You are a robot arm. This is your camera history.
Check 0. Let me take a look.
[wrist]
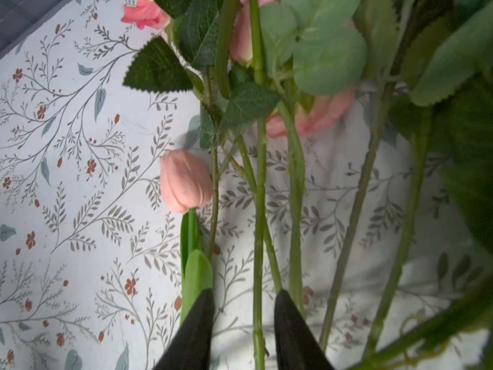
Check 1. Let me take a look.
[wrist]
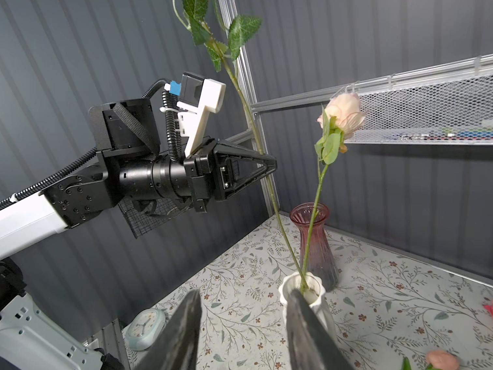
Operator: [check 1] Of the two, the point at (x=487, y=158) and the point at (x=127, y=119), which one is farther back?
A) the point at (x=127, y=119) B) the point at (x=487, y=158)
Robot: B) the point at (x=487, y=158)
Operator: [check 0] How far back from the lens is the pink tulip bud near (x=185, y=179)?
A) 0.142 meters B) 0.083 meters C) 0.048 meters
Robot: A) 0.142 meters
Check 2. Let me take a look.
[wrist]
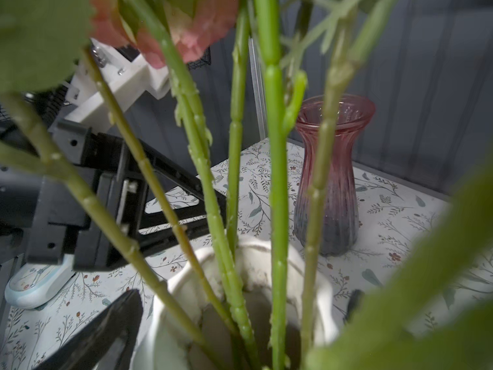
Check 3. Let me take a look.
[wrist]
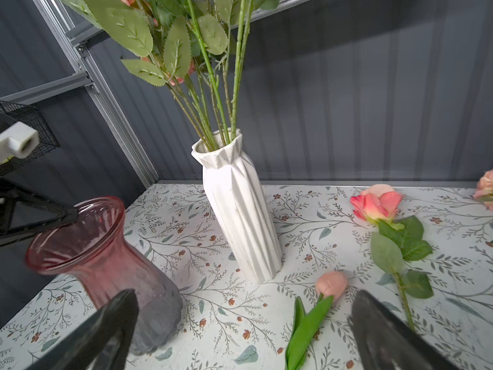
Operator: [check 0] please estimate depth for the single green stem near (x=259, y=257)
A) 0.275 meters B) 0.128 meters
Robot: B) 0.128 meters
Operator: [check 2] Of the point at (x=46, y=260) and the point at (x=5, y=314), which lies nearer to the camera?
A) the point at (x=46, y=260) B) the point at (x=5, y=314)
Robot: A) the point at (x=46, y=260)
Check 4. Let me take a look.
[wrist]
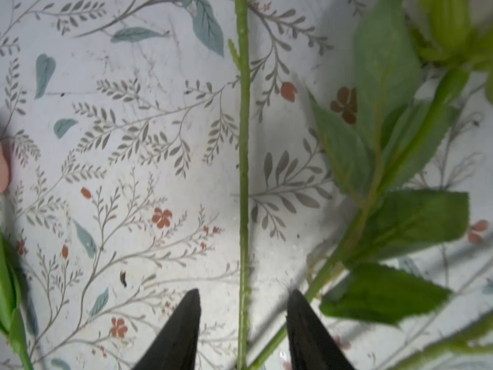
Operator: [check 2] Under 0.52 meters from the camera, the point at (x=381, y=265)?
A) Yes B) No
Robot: A) Yes
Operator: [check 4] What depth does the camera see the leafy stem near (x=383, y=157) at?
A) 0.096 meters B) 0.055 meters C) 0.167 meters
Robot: A) 0.096 meters
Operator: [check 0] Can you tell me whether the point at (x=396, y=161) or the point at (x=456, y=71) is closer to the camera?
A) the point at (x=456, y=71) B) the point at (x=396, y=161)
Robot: A) the point at (x=456, y=71)
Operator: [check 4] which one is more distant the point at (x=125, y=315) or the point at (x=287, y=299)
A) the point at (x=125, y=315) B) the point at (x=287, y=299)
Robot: A) the point at (x=125, y=315)
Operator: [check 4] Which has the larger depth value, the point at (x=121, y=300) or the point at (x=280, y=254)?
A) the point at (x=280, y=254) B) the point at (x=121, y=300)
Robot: B) the point at (x=121, y=300)
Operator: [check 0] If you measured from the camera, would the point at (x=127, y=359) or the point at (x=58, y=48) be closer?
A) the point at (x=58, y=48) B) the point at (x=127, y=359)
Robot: B) the point at (x=127, y=359)
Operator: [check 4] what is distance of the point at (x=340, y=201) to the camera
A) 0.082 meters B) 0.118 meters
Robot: B) 0.118 meters
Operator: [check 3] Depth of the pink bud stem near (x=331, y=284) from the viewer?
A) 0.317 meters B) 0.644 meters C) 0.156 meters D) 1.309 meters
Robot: A) 0.317 meters
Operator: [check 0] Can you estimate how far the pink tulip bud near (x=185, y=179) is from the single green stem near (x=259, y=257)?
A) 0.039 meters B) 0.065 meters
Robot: B) 0.065 meters
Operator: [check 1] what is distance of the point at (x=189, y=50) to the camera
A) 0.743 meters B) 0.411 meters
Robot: A) 0.743 meters
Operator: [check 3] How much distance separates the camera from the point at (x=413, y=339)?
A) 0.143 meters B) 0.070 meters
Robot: B) 0.070 meters
